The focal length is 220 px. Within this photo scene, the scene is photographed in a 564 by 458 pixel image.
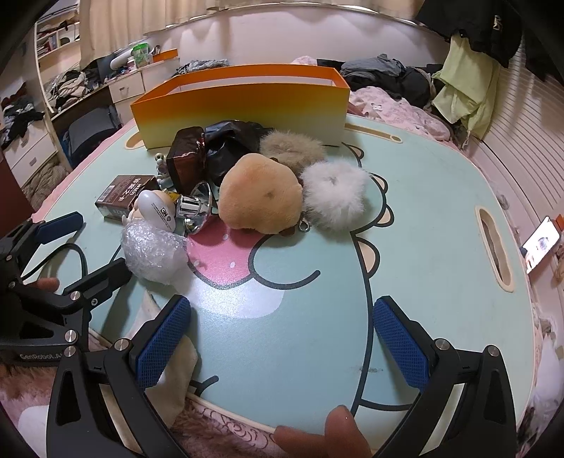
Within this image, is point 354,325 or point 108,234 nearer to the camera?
point 354,325

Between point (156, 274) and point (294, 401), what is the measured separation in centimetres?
9.8

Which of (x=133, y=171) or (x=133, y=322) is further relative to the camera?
(x=133, y=171)

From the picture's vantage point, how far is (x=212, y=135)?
0.462ft

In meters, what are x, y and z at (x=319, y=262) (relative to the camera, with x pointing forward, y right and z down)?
(0.126, 0.023, 0.014)

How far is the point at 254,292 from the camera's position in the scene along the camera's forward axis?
117mm

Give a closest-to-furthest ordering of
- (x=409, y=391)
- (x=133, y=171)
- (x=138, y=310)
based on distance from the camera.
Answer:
(x=409, y=391), (x=138, y=310), (x=133, y=171)

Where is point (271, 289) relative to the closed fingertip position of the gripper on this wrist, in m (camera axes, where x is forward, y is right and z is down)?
(-0.012, -0.006, -0.008)

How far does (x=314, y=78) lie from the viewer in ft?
0.746

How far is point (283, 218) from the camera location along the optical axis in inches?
5.25

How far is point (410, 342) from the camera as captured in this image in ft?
0.224

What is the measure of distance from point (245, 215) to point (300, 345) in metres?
0.079

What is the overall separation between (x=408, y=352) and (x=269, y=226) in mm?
104

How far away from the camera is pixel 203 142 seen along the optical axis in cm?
14.2

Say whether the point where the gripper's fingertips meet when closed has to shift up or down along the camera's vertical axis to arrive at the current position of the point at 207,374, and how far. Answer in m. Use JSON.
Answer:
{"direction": "down", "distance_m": 0.033}

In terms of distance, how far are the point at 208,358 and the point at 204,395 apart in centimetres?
2.1

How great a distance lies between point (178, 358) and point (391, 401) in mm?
111

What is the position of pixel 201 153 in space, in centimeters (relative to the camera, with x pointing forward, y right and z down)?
(13.7, -5.6, -6.0)

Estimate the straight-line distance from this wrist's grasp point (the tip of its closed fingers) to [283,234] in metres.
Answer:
0.041

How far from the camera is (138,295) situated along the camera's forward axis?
0.372ft

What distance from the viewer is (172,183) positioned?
15.3 centimetres

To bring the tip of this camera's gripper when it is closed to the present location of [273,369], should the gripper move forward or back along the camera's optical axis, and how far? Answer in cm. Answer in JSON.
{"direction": "back", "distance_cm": 3.7}

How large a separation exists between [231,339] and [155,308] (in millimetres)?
48

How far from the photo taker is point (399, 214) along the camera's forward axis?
5.85 inches

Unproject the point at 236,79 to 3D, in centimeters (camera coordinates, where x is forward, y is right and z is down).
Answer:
(23.4, -6.1, -21.9)

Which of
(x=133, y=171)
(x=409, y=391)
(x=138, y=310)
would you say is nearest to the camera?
(x=409, y=391)

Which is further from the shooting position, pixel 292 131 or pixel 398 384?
pixel 292 131
